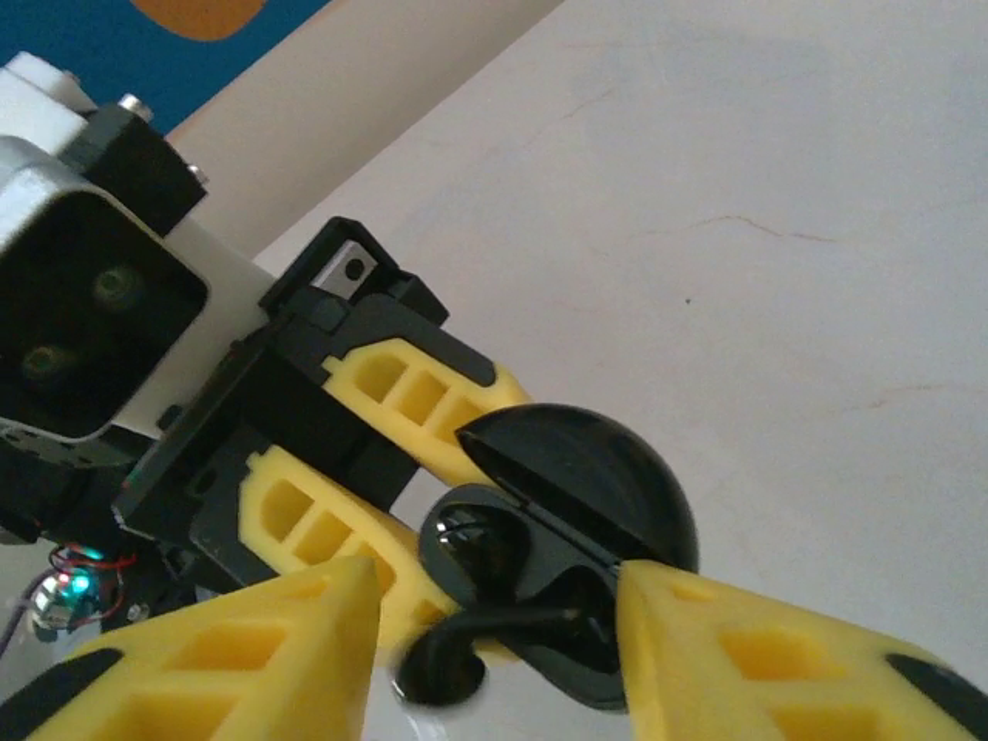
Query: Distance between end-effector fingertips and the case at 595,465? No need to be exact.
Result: Estimated at 1 inch.
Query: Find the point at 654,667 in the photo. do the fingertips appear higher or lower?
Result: The fingertips are higher in the photo.
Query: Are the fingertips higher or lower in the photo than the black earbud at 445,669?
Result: In the photo, the fingertips appear higher than the black earbud at 445,669.
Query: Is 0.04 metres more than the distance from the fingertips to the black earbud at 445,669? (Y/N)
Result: Y
